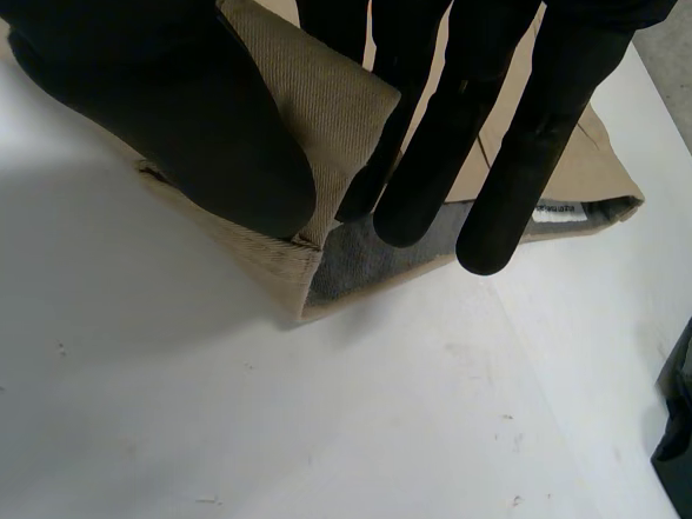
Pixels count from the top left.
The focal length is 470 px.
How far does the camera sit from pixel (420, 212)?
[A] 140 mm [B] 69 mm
A
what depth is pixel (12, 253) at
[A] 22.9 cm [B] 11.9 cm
B
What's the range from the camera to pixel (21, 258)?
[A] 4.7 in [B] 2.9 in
A
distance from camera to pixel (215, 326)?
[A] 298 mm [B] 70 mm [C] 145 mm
C
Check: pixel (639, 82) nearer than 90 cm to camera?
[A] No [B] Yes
B
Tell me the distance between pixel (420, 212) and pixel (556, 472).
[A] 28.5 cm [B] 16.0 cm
B
